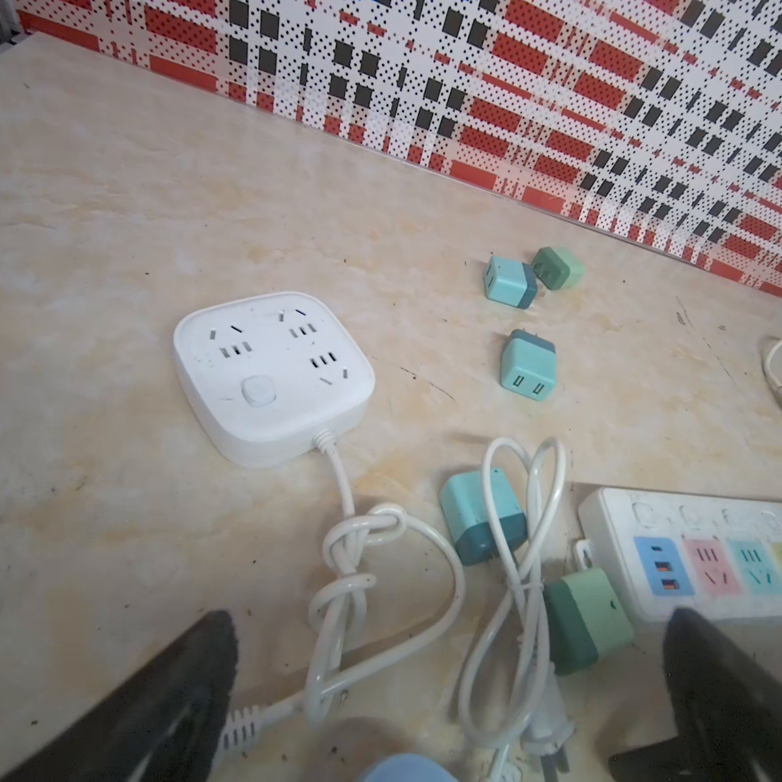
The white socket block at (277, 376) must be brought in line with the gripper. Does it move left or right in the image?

right

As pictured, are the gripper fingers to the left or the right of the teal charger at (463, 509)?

left

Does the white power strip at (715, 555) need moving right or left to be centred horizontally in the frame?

left

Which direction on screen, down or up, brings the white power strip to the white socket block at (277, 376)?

up

